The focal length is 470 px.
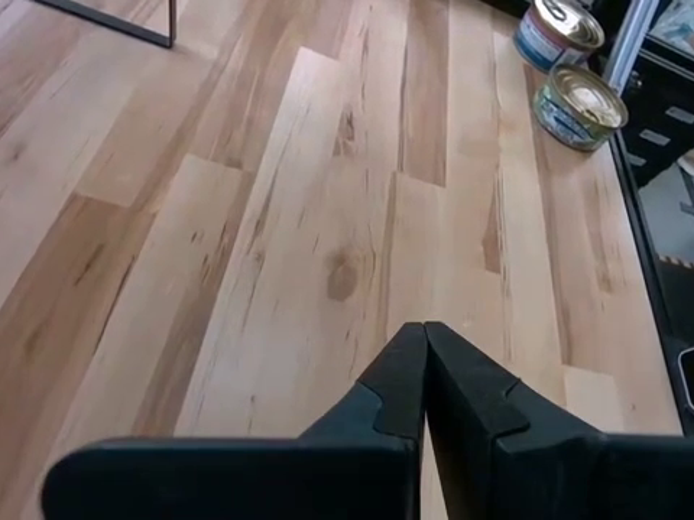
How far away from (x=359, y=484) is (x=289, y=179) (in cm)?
28.3

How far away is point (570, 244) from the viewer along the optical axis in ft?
1.17

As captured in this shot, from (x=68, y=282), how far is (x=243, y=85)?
0.591ft

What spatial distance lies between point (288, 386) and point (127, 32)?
26.6 cm

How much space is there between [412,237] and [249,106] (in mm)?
146

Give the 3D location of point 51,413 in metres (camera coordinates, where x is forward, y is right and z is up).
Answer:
(0.206, -0.124, -0.065)

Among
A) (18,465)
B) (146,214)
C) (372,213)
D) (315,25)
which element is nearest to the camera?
(18,465)

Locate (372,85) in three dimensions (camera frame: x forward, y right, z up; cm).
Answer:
(38.4, 2.1, 14.3)

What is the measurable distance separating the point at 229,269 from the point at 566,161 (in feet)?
1.05

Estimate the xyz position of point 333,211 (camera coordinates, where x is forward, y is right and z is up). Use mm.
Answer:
(306, -8, 31)

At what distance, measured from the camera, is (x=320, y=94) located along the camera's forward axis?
1.176ft

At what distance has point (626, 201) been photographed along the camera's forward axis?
41.2 cm

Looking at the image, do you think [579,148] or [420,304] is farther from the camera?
[579,148]

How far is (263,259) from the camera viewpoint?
0.27m

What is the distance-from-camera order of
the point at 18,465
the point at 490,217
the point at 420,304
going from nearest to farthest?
1. the point at 18,465
2. the point at 420,304
3. the point at 490,217

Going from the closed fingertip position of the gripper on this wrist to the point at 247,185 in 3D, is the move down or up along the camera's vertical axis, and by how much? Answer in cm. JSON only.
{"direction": "up", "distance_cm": 6.6}

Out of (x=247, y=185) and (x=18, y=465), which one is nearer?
(x=18, y=465)

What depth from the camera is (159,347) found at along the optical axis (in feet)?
0.76

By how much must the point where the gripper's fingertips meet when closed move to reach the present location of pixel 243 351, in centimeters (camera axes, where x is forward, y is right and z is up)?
(13.4, -7.1, -2.7)

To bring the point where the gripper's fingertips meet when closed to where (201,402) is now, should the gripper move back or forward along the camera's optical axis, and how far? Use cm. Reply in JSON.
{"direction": "forward", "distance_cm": 11.7}

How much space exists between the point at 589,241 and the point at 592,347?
0.322ft

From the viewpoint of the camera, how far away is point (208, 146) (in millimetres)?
303

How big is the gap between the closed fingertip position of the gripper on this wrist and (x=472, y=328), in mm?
193

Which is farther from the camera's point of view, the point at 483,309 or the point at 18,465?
the point at 483,309

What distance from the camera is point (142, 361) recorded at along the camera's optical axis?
22.7 centimetres

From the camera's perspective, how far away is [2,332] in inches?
8.54

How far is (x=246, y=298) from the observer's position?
0.846 feet
